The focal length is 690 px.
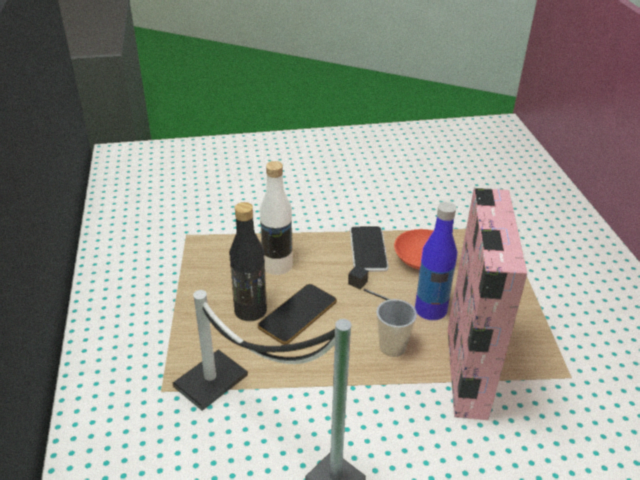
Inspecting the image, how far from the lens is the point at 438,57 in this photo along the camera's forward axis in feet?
11.501

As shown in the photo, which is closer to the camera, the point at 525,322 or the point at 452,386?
the point at 452,386

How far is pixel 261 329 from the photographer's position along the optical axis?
3.964 feet

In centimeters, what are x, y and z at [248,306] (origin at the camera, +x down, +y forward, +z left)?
(11.7, 120.9, 12.6)

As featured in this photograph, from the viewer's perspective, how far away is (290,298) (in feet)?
4.164

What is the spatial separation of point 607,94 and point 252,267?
844 millimetres

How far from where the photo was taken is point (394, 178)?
1.610 meters

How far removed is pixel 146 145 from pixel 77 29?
822 millimetres

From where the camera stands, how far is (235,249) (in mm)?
1145

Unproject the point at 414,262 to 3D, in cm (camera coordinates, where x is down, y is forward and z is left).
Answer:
(4.5, 136.2, -18.8)

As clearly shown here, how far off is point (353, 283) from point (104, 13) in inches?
63.77

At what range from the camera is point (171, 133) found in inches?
122.86

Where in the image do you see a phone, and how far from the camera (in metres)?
(296,314), 1.236 metres

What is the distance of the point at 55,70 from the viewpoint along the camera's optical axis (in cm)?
140.0

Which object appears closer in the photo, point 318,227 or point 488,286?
point 488,286

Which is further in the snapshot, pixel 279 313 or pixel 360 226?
pixel 360 226

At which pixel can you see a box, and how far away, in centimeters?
(484, 302), 91.9 centimeters

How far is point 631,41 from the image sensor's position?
1338 mm

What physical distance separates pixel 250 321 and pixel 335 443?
1.218ft
